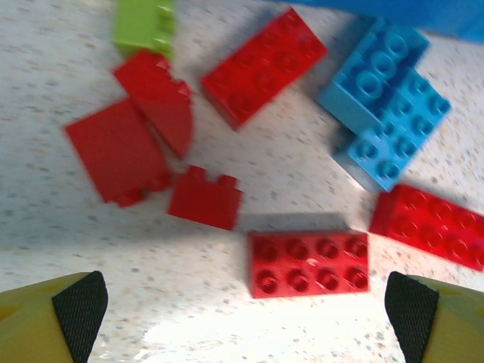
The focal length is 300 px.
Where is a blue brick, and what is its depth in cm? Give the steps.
Location: (379, 154)
Edges: (356, 179), (434, 89)
Apparent size = √((434 − 356)² + (179 − 89)²) = 119 px
True size ≈ 6.6 cm
Distance = focal length × true size / apparent size = 300 × 6.6 / 119 = 16.6 cm
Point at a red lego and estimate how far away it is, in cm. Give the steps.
Location: (283, 52)
Edges: (215, 107), (309, 29)
Apparent size = √((309 − 215)² + (107 − 29)²) = 122 px
True size ≈ 6.5 cm
Distance = focal length × true size / apparent size = 300 × 6.5 / 122 = 16.0 cm
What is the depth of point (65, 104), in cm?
15.5
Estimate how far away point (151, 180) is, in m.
0.131
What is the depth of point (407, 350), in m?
0.082
